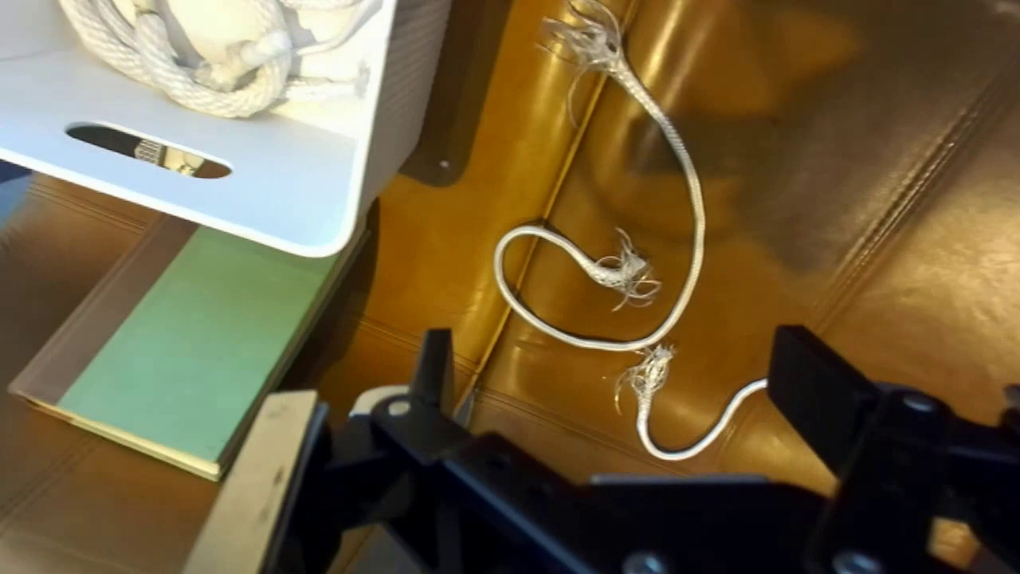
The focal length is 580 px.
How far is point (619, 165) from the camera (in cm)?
40.9
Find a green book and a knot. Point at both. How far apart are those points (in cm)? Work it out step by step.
Green book: pixel (161, 363), depth ≈ 37.2 cm
Knot: pixel (621, 272), depth ≈ 44.0 cm
Difference in the image plane ≈ 31.2 cm
Depth difference = 44.0 - 37.2 = 6.8 cm
Distance = sqrt(difference in the image plane^2 + depth difference^2) = sqrt(31.2^2 + 6.8^2) = 31.9 cm
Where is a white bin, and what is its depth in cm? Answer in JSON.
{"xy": [313, 156], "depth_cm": 39.3}
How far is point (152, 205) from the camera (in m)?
0.303
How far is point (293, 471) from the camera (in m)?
0.095
